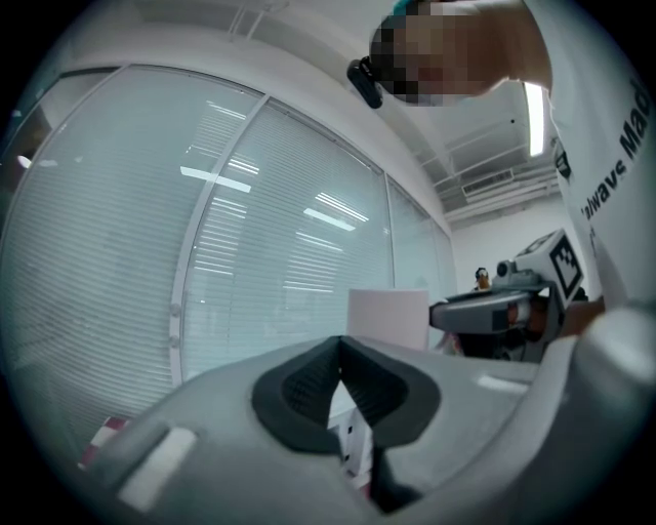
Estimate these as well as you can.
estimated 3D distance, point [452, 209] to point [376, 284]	331.9 centimetres
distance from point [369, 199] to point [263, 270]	100.6 centimetres
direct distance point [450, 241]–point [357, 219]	291.3 centimetres
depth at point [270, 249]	69.4 centimetres
